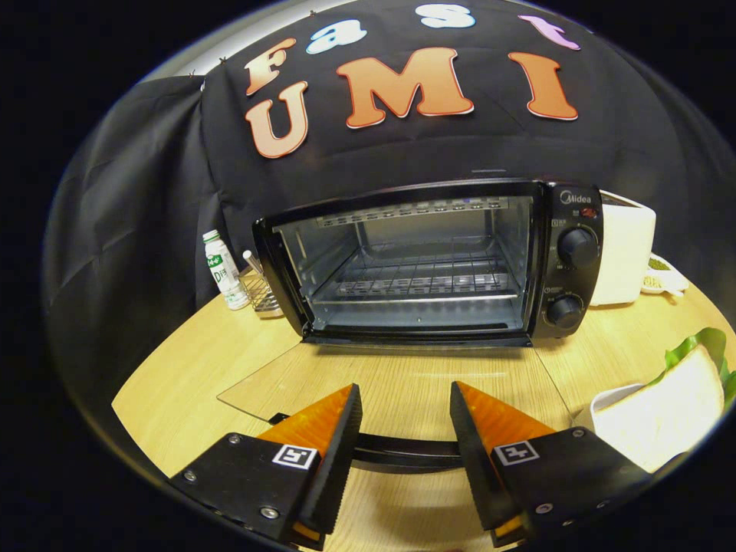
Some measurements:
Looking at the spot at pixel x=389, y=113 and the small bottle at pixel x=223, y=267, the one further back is the spot at pixel x=389, y=113.
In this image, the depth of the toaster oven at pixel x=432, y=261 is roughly 387 millimeters.
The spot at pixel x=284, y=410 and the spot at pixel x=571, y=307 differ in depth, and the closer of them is the spot at pixel x=571, y=307.
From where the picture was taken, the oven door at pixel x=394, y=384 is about 231 millimeters away.
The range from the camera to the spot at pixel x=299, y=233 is 273 millimeters.
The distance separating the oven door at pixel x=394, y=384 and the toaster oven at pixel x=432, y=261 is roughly 232 millimeters.
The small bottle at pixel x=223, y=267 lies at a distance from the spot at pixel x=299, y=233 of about 274 millimeters.
